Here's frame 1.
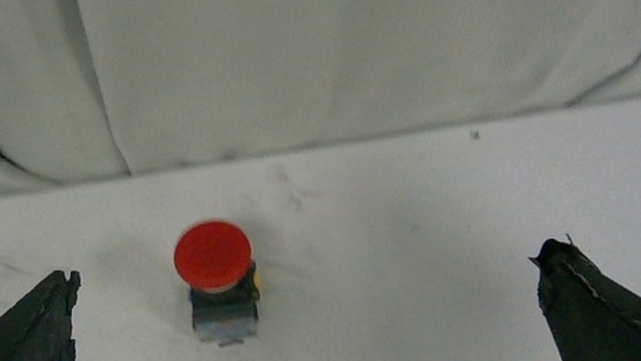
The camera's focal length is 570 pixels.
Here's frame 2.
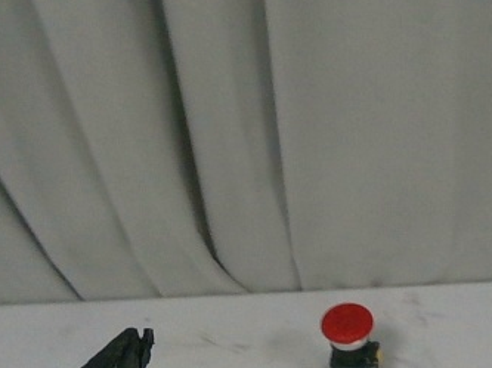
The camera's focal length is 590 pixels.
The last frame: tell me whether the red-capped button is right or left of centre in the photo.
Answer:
Right.
